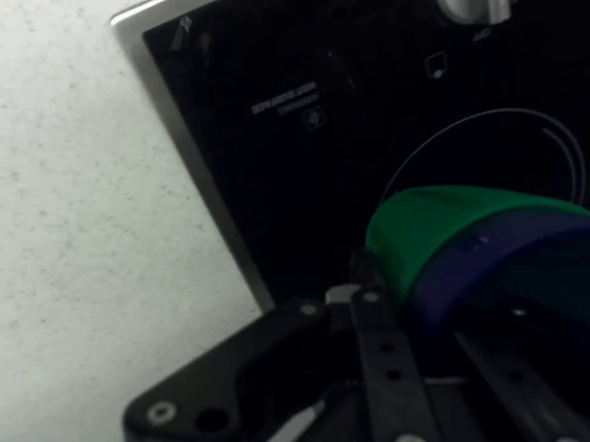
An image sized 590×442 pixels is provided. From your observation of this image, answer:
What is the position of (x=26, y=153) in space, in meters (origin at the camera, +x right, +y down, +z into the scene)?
(-0.133, -0.033, 0.223)

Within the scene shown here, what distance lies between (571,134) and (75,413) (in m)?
0.37

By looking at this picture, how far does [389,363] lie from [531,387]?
1.04 inches

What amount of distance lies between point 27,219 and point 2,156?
36 mm

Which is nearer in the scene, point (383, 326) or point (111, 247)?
point (383, 326)

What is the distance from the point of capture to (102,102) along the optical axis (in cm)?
21.9

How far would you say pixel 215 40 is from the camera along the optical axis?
0.689 feet

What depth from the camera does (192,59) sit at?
8.37 inches

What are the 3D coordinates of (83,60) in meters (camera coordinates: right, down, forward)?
(-0.097, -0.074, 0.208)

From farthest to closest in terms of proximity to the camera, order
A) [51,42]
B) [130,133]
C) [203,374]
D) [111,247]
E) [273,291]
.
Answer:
[273,291] > [111,247] > [130,133] > [51,42] > [203,374]

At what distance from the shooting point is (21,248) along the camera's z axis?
0.813ft

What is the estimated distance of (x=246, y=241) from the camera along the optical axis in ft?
0.87

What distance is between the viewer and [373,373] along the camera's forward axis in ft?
0.29

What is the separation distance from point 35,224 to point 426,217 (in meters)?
0.20

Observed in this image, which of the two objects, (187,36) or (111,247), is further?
(111,247)

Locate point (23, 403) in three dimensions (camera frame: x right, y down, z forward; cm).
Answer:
(-18.2, 12.2, 30.2)

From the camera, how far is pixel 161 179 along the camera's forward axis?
24.3cm

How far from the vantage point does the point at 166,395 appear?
0.09 m

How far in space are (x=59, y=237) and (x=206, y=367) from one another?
189 mm

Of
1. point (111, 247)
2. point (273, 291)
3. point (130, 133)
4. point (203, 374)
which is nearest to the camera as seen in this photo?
point (203, 374)

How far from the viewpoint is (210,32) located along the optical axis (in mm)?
208

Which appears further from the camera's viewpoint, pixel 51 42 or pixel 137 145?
pixel 137 145
